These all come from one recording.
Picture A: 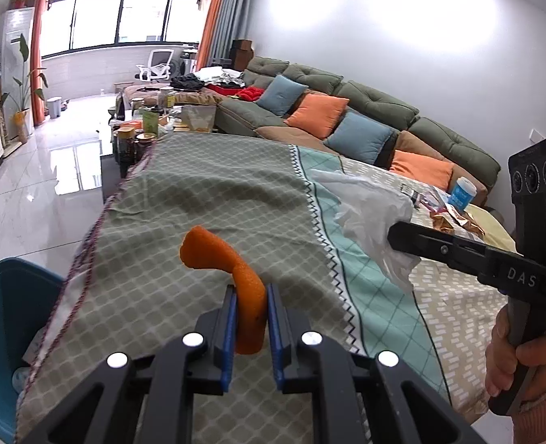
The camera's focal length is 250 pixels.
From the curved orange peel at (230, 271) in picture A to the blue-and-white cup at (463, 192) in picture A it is 57.8 cm.
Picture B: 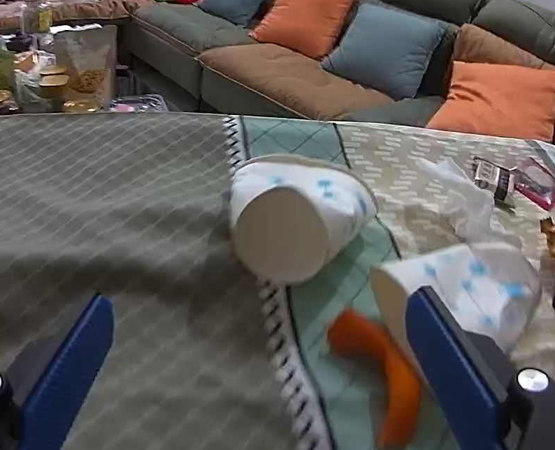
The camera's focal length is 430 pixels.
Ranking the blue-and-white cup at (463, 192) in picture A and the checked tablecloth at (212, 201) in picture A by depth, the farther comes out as the blue-and-white cup.
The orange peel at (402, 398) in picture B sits 17.3 cm from the camera.
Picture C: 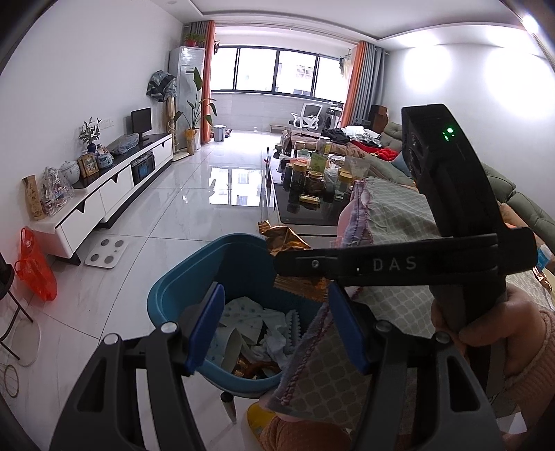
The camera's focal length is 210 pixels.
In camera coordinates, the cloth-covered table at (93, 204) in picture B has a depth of 23.7 cm.
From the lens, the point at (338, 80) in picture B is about 152.2 cm away.
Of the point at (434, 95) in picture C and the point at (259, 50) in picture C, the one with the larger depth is the point at (259, 50) in picture C.
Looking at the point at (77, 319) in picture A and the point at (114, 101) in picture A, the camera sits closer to the point at (77, 319) in picture A.
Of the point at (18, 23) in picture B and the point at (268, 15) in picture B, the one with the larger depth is the point at (268, 15) in picture B.
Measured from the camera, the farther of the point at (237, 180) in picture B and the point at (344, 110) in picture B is the point at (344, 110) in picture B.
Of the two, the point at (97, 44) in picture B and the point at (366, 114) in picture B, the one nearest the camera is the point at (97, 44) in picture B.
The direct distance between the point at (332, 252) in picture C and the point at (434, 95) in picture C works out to 315.1 cm.
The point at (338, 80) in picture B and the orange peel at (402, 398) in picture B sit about 149.0 cm from each other.
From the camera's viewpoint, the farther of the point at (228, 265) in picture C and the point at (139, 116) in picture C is the point at (139, 116) in picture C.
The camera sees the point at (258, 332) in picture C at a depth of 32.9 cm.
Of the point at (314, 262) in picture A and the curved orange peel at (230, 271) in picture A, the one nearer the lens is the curved orange peel at (230, 271) in picture A.
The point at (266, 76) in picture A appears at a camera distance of 236.9 cm.
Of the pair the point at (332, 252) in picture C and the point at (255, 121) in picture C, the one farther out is the point at (255, 121) in picture C.
